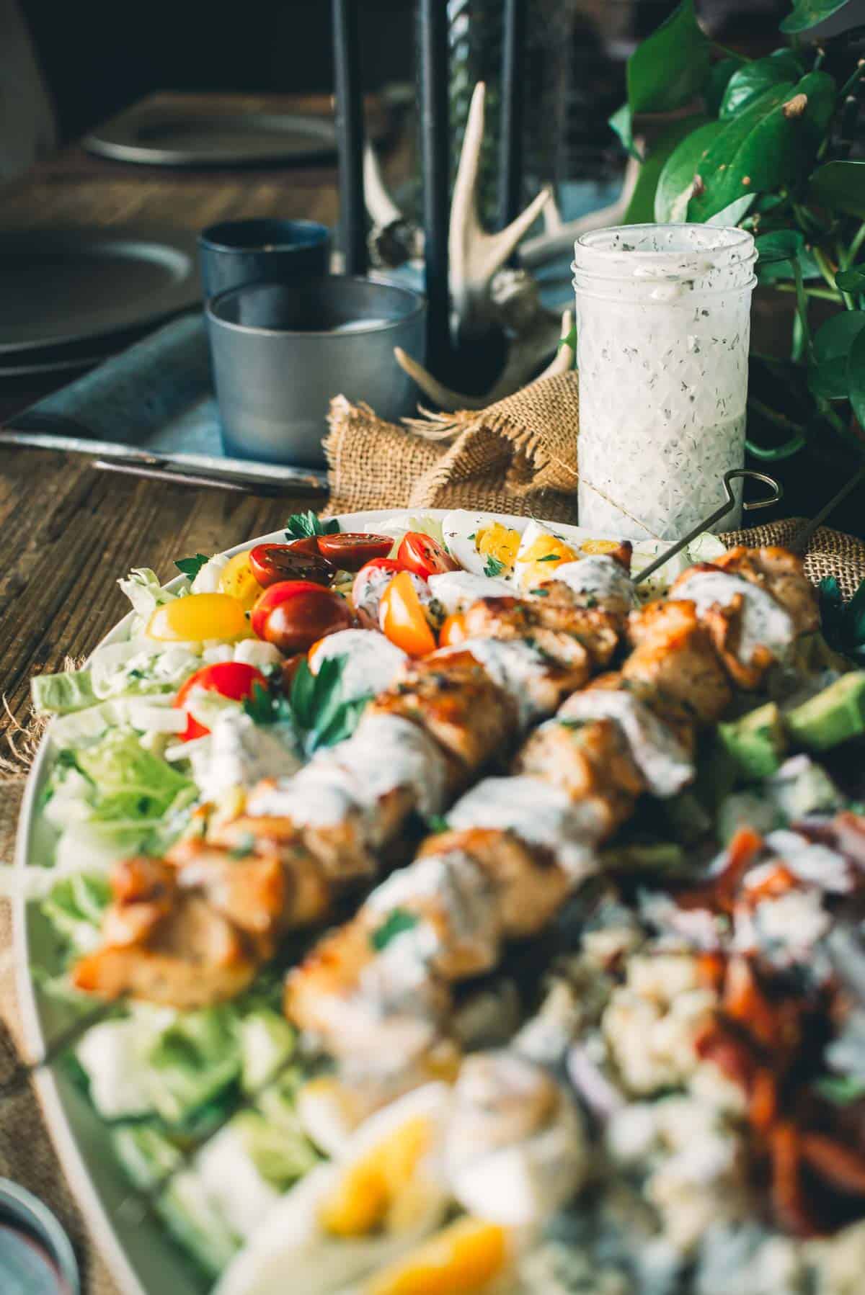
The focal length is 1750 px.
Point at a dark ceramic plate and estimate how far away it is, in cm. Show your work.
Location: (212, 137)
Opposite edges: (87, 137), (334, 137)
Size in pixels = 334 - 87 = 247 px
True size ≈ 22.4 cm
Distance from the camera = focal length * true size / size in pixels = 1750 * 22.4 / 247 = 158.7 cm
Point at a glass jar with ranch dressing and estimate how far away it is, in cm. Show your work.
Location: (660, 374)
Opposite edges: (650, 535), (671, 227)
Size in pixels = sqrt((671 - 650)^2 + (535 - 227)^2) = 309 px
True size ≈ 12.8 cm
Distance from the camera = focal length * true size / size in pixels = 1750 * 12.8 / 309 = 72.5 cm
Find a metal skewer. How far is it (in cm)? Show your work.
Location: (717, 514)
Opposite edges: (634, 579), (768, 475)
Size in pixels = sqrt((768 - 634)^2 + (579 - 475)^2) = 170 px
True size ≈ 6.6 cm
Distance from the camera = focal length * true size / size in pixels = 1750 * 6.6 / 170 = 67.9 cm
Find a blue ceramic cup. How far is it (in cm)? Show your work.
Location: (261, 253)
Opposite edges: (199, 261), (329, 243)
Size in pixels = sqrt((329 - 199)^2 + (261 - 243)^2) = 131 px
True size ≈ 7.2 cm
Distance from the camera = focal length * true size / size in pixels = 1750 * 7.2 / 131 = 96.2 cm
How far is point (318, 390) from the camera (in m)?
0.837
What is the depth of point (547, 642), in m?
0.618
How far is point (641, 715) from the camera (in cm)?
57.9
